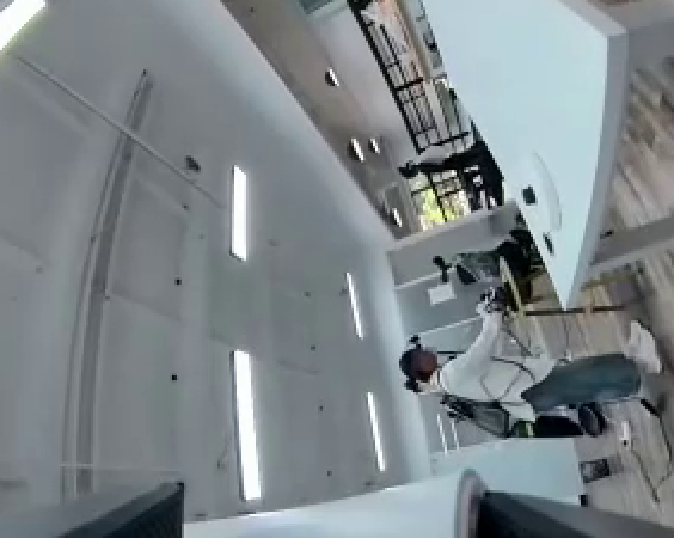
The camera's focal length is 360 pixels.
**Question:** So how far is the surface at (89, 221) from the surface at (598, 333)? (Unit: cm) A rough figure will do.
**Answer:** About 402 cm.

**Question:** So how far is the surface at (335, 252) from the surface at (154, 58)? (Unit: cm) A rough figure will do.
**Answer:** About 437 cm.

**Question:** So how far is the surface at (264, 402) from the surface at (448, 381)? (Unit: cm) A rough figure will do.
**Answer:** About 285 cm.

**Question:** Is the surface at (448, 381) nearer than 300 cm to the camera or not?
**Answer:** Yes.

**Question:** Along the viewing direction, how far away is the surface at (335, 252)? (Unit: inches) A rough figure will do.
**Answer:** About 270 in.

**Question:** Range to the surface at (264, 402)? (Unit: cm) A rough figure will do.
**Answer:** About 406 cm.

